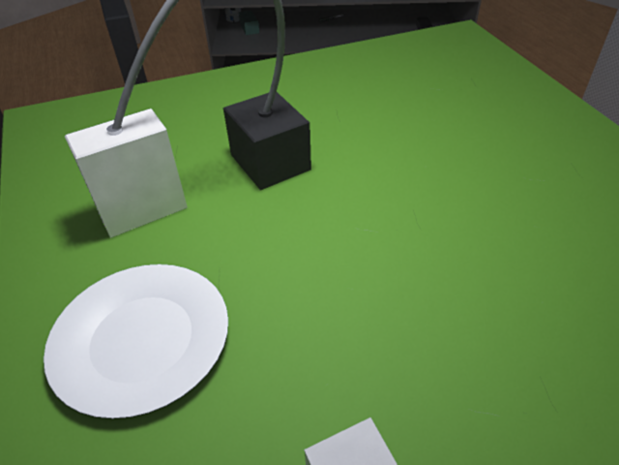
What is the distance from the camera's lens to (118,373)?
0.533 metres

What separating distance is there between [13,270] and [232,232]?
0.869 ft

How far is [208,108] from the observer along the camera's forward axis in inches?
34.55

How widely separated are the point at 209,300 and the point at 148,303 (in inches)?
2.81

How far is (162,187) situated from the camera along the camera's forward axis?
0.664 metres

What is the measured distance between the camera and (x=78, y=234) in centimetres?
67.8

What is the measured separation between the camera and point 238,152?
745 mm

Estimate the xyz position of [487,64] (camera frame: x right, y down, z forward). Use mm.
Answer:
(338, -318, 964)

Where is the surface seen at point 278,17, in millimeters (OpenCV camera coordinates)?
(-36, -249, 602)

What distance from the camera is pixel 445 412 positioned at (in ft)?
1.626

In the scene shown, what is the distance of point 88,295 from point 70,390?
0.381 ft

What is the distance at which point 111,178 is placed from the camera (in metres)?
0.618

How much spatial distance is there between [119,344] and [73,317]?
6.3cm

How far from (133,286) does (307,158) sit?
0.291 metres

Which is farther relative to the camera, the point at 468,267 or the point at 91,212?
the point at 91,212

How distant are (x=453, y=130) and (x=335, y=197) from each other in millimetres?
248

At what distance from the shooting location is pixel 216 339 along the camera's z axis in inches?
21.51

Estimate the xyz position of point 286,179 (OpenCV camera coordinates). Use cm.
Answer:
(-3.2, -7.6, 74.0)

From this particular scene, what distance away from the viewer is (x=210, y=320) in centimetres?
56.6
